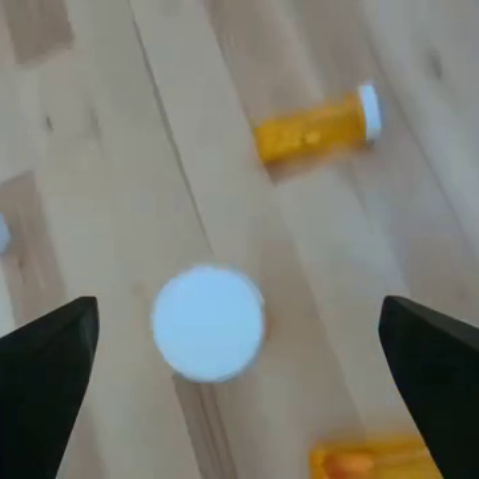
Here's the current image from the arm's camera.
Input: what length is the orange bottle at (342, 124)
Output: About 2.4in
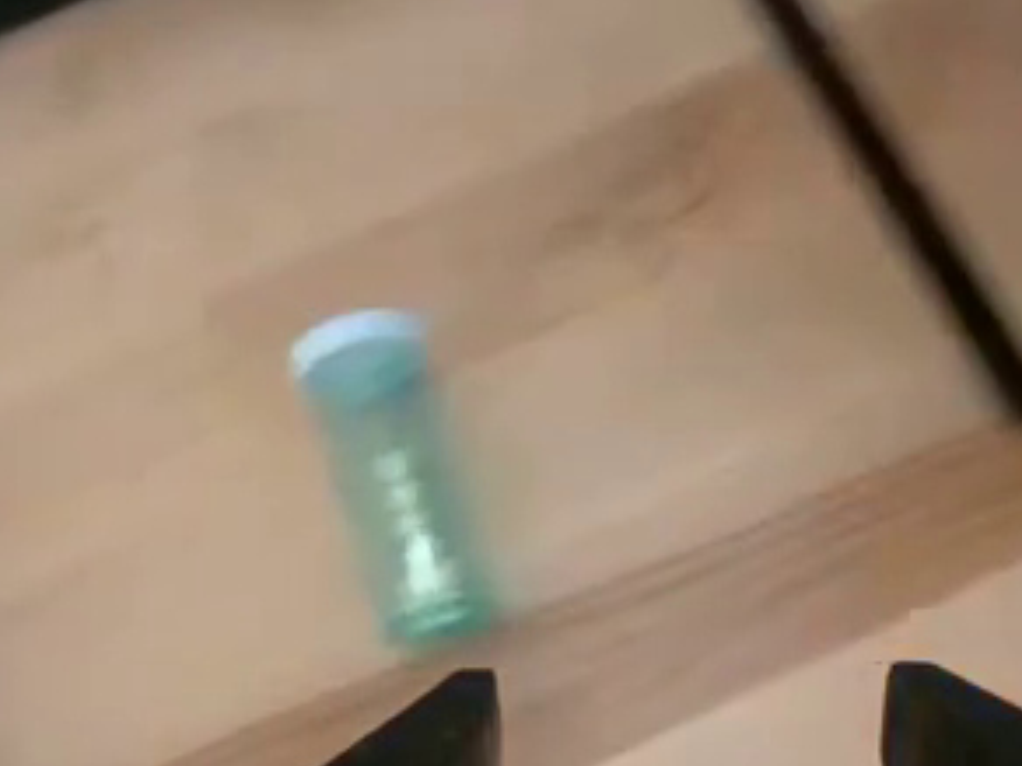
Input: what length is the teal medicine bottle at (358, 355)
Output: About 2.9in
